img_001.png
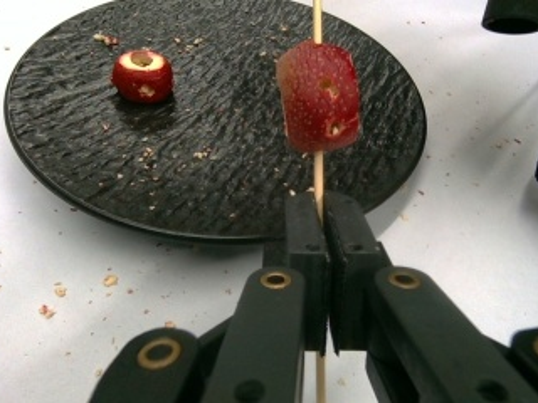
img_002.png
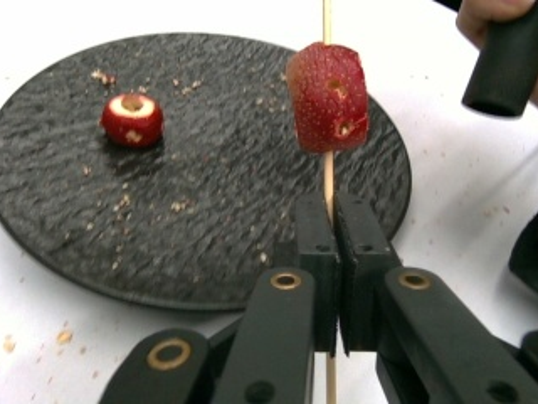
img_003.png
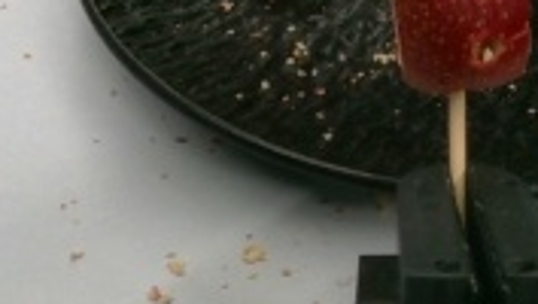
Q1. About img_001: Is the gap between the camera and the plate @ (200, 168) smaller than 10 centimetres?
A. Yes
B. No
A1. B.

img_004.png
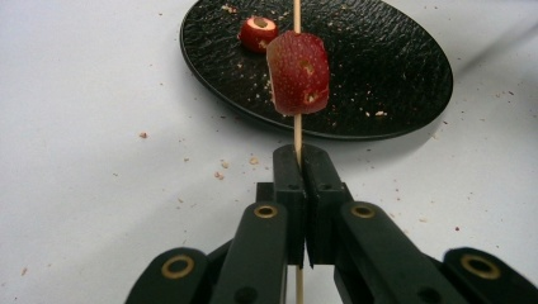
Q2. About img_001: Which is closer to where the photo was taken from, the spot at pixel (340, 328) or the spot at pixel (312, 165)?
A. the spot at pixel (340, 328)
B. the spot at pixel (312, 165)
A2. A.

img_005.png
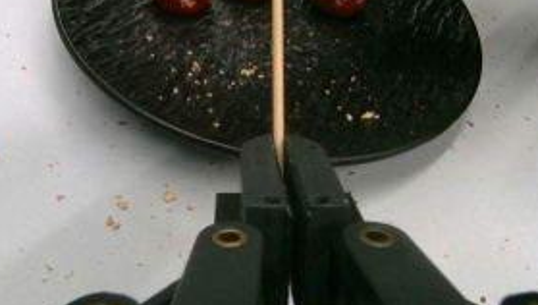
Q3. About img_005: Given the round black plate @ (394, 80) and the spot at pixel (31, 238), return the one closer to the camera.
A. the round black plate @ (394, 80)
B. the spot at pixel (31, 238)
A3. B.

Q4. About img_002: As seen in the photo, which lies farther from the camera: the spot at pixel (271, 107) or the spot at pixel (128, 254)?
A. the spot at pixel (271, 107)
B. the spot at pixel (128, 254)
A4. A.

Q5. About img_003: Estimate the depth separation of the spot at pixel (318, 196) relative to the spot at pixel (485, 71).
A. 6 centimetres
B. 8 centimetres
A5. B.

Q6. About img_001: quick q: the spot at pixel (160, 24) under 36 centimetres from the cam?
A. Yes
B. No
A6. A.

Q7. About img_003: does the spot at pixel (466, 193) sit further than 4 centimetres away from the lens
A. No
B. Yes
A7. B.

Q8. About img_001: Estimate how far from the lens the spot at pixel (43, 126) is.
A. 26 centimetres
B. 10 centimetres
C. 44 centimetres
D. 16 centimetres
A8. D.

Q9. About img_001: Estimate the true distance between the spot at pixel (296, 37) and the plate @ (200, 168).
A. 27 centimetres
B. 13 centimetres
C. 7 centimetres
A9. B.

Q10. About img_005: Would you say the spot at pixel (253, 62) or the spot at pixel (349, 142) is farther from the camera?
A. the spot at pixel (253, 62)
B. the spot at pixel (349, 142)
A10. A.

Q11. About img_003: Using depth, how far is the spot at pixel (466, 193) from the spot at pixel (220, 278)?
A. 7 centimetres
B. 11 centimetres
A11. A.

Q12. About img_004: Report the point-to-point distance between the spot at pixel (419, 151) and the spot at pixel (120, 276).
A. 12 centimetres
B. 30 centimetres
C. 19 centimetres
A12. C.

